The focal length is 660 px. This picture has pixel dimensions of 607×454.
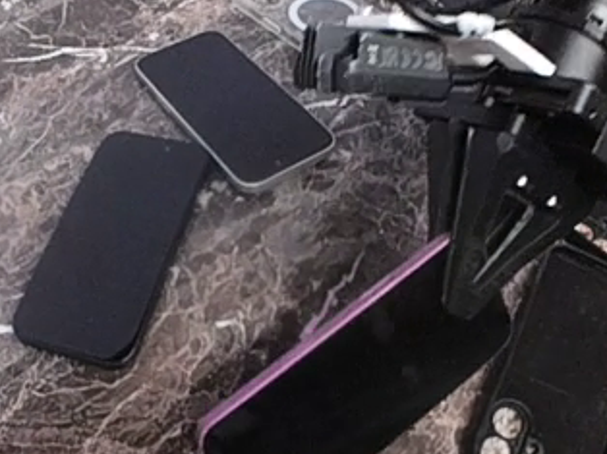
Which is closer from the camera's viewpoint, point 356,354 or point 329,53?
point 329,53

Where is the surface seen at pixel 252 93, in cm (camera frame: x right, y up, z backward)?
(-3.4, 8.7, -42.6)

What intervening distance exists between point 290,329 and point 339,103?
17.1 cm

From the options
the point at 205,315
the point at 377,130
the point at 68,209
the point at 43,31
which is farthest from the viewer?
the point at 43,31

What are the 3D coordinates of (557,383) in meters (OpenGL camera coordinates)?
(0.132, -0.081, -0.322)

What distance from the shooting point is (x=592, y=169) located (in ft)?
0.830

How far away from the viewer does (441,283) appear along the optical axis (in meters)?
0.279

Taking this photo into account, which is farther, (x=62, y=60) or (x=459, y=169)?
(x=62, y=60)

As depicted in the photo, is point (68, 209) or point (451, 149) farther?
point (68, 209)

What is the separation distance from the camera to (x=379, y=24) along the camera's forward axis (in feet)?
0.720

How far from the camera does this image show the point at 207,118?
0.410 m

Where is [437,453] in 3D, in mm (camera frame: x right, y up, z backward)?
(64, -108, -301)

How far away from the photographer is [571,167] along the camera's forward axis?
0.265 metres

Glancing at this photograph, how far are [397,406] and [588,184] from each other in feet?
0.424

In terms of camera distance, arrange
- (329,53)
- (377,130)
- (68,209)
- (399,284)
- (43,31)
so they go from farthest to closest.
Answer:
1. (43,31)
2. (377,130)
3. (68,209)
4. (399,284)
5. (329,53)

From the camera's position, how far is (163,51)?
0.450 meters

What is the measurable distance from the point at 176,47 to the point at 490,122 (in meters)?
0.270

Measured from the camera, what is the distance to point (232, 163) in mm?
387

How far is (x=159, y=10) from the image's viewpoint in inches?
19.32

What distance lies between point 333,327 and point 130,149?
0.628ft

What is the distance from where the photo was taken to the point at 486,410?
31.2 cm

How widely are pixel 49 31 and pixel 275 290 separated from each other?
0.934ft

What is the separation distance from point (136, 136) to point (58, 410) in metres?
0.174
